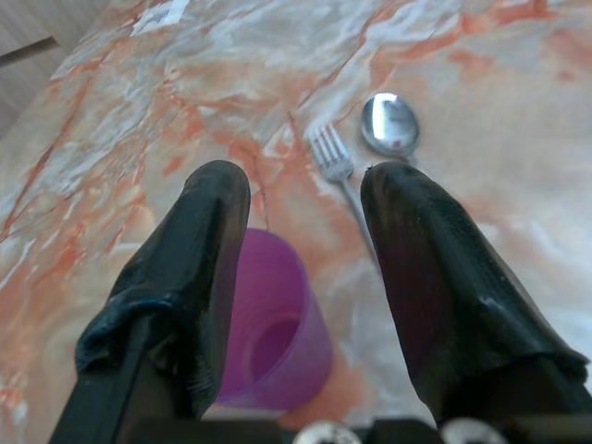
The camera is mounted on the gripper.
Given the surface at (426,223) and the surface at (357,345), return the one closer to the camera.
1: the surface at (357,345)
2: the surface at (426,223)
2
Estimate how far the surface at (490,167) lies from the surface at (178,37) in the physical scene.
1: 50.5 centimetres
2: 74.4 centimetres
1
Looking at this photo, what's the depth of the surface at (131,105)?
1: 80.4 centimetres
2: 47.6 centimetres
2
